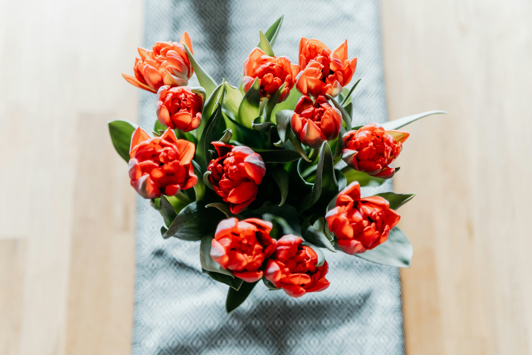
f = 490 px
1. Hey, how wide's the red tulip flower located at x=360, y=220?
51 mm.
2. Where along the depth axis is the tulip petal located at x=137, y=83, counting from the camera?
433 mm.
